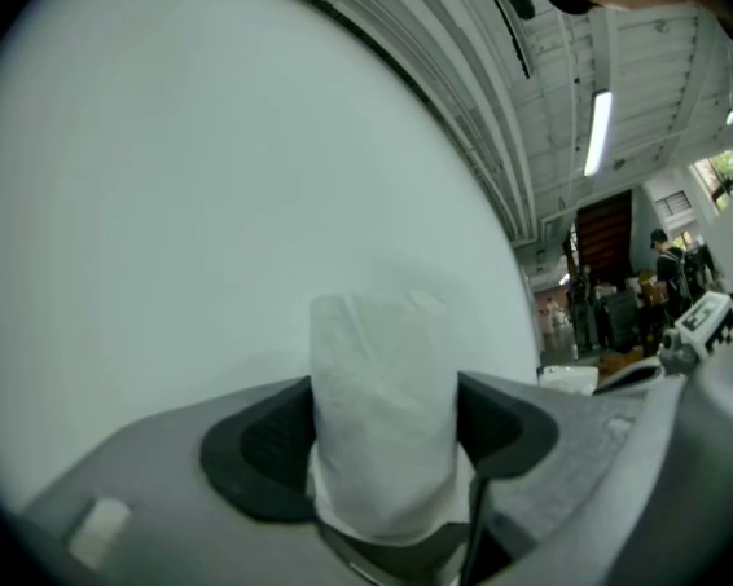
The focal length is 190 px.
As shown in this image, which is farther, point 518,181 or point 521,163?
point 518,181

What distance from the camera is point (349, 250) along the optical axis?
195 mm

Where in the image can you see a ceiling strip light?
[597, 132]

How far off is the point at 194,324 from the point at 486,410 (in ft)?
0.52

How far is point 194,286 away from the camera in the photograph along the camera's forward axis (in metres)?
0.10

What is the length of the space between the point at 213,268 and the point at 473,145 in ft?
6.73

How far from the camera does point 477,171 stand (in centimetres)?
162.3

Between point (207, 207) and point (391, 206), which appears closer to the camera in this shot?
point (207, 207)

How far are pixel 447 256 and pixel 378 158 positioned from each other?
0.24m

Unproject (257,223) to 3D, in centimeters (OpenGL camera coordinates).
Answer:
(-8.2, 5.1, -13.0)

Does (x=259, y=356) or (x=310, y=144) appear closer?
(x=259, y=356)

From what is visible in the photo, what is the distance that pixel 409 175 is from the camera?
1.161ft

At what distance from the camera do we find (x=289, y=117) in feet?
0.53

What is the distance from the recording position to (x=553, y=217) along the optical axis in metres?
2.55

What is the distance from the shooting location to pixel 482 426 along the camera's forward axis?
7.4cm

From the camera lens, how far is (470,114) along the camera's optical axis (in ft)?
3.49

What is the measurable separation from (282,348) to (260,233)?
8.5 cm

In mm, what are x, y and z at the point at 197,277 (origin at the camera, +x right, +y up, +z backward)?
(-103, 8, -99)
